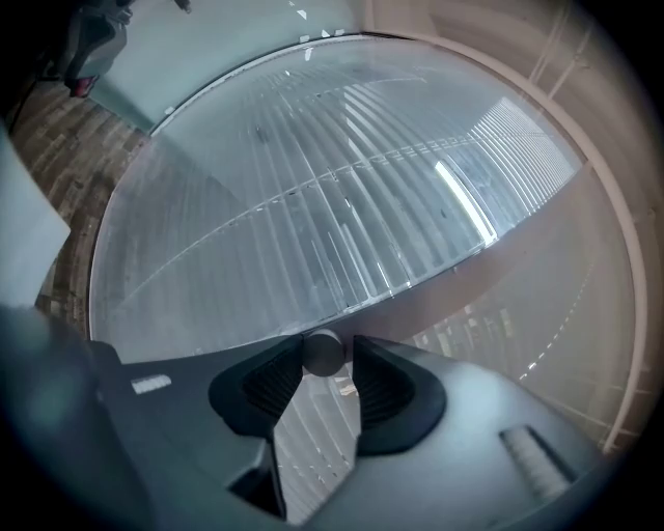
Input: Where along the depth axis is the small round silver knob at pixel <323, 354>, counting from the camera? (in cm) No need to be exact. Write numbers in words.
Output: Ten centimetres.
Input: How far off is the point at <291, 119> from whoever took this picture? (in cm) No need to be exact. Write numbers in words.
Output: Twenty-two centimetres.
Input: For my depth test, please say which of the point at <221, 236> and the point at <209, 193> is the farther object.
Output: The point at <209, 193>.
Input: Along the viewing direction, how far away is the point at <227, 167>? (in cm) No need to be exact. Write numbers in words.
Output: Twenty-one centimetres.
Input: From where the camera stands, is the point at <183, 232> or the point at <214, 158> closer?
Output: The point at <183, 232>.
